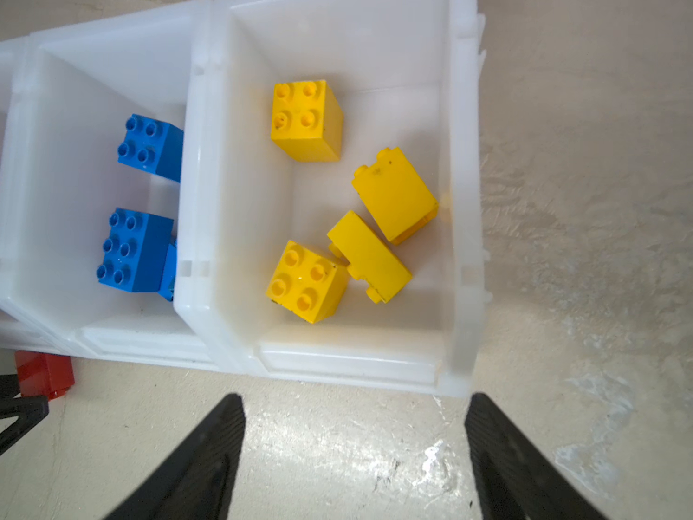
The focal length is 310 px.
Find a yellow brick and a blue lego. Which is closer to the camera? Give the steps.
Yellow brick: pixel (399, 199), depth ≈ 16.7 cm
Blue lego: pixel (152, 145), depth ≈ 19.8 cm
Depths: 16.7 < 19.8
Closer to the camera: yellow brick
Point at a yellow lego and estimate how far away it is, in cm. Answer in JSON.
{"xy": [306, 114], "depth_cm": 17.3}
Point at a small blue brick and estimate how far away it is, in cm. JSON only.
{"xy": [136, 246], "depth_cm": 19.9}
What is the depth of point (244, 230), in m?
0.158
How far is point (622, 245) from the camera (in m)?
0.171
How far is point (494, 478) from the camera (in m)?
0.080
